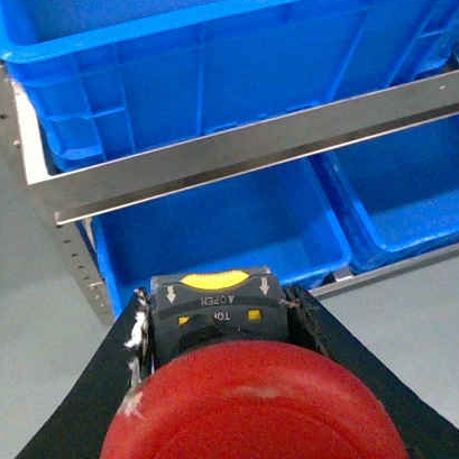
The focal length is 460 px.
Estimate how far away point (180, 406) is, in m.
0.060
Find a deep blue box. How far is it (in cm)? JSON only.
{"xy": [293, 212], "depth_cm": 95.0}
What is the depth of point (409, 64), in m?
0.442
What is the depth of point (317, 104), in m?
0.458
